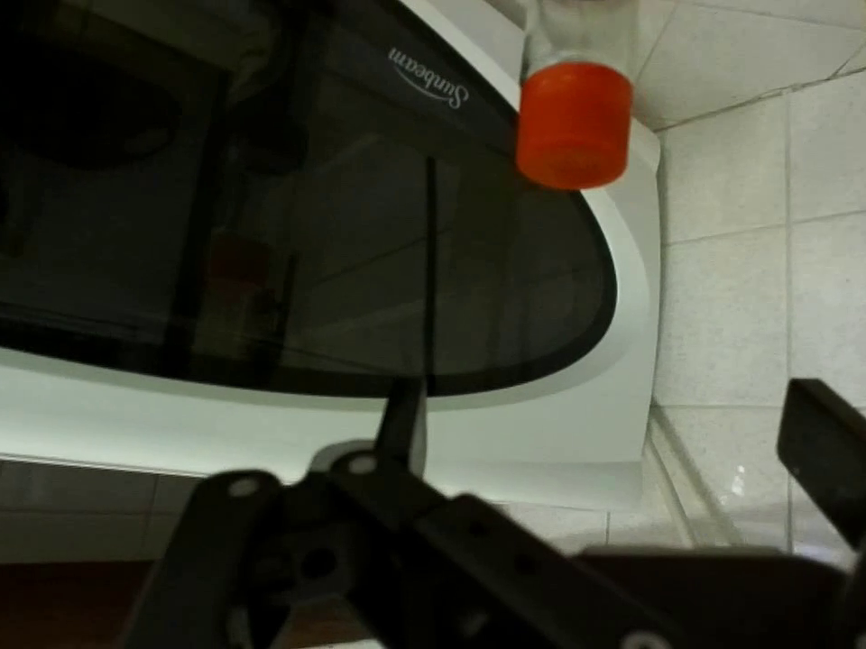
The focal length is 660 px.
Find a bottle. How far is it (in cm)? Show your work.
Location: (581, 30)
Opposite edges: (521, 89), (632, 97)
Size in the image = sqrt((632 - 521)^2 + (97 - 89)^2) = 111 px
Physical size ≈ 3.0 cm
Depth = focal length * physical size / size in the image = 660 * 3.0 / 111 = 17.8 cm
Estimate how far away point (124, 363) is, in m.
0.201
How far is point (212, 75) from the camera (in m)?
0.233
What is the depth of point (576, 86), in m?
0.169
